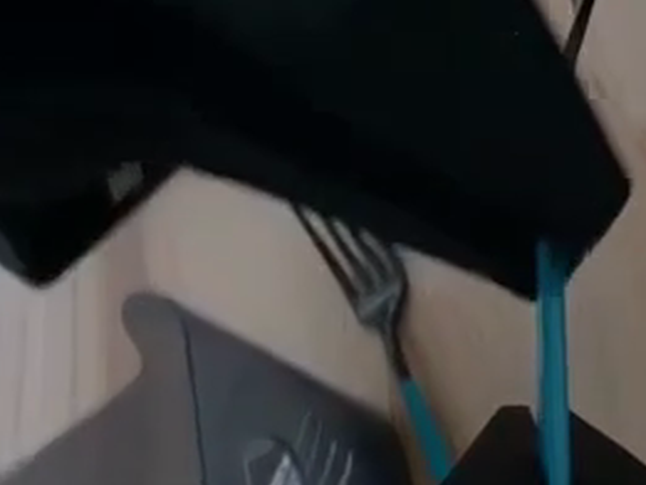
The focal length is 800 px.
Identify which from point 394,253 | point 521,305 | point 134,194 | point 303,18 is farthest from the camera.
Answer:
point 394,253

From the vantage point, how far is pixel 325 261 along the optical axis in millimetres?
271

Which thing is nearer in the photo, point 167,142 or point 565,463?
point 565,463

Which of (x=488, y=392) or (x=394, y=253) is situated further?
(x=394, y=253)

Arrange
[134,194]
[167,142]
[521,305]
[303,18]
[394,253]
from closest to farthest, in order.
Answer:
[303,18] → [167,142] → [134,194] → [521,305] → [394,253]

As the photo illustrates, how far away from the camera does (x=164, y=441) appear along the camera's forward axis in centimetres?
29.7

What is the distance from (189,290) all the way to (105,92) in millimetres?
221

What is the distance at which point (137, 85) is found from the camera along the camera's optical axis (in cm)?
9.9

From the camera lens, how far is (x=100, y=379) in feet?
1.116

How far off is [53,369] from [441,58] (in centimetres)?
32.0

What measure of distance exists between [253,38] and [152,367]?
253mm

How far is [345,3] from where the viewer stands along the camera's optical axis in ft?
0.269

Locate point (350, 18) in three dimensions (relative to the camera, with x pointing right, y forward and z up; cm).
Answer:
(0.3, 8.2, 2.2)

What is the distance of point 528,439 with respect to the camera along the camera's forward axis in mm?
89

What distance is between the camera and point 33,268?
158mm

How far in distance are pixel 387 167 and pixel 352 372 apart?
6.37 inches

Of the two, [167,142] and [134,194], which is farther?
[134,194]

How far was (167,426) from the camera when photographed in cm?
29.9

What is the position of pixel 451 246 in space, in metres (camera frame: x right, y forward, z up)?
(0.016, 0.095, 0.000)

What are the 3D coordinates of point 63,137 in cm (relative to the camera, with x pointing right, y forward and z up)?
(-3.2, 11.2, 1.3)

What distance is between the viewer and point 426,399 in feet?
0.733

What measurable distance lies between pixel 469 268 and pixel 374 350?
0.149 metres
